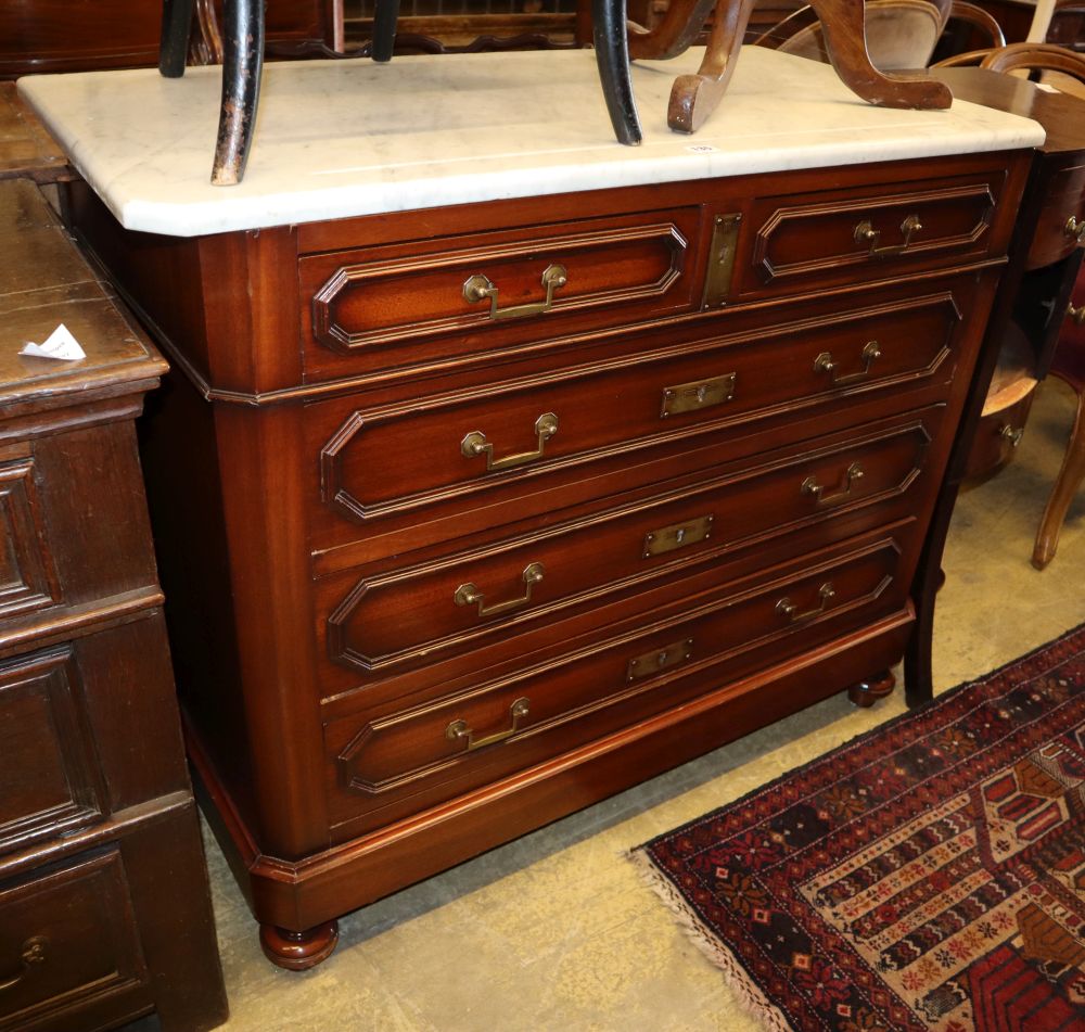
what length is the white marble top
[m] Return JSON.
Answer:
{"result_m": 1.20}
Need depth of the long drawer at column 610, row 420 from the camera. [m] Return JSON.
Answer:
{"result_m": 2.13}
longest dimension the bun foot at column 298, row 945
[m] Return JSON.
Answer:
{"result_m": 0.11}
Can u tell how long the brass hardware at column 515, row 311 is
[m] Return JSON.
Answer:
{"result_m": 0.13}
